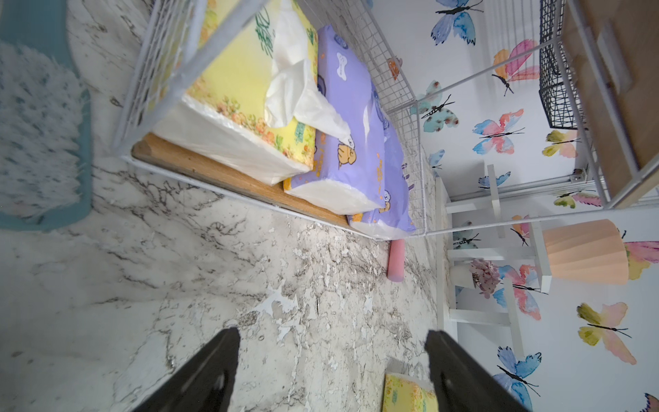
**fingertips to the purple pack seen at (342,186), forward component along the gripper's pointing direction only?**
approx. 10.8 cm

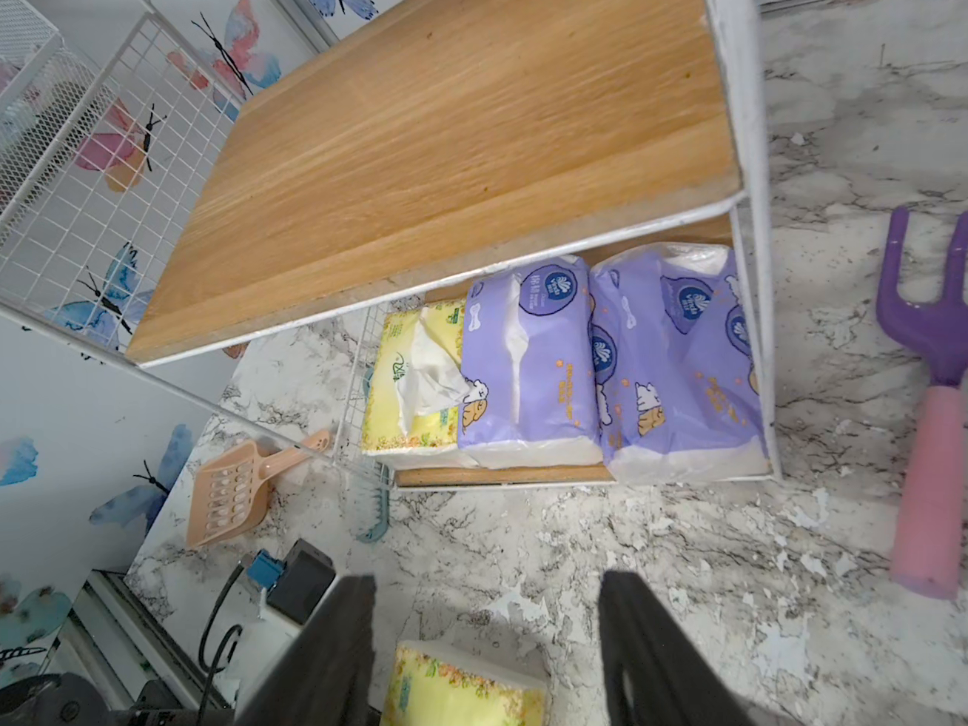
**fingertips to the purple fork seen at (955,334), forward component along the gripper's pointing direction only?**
approx. 19.4 cm

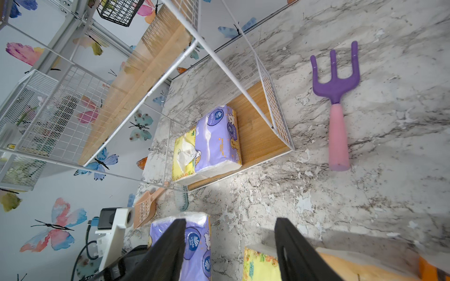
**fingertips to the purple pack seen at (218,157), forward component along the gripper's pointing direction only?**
approx. 20.3 cm

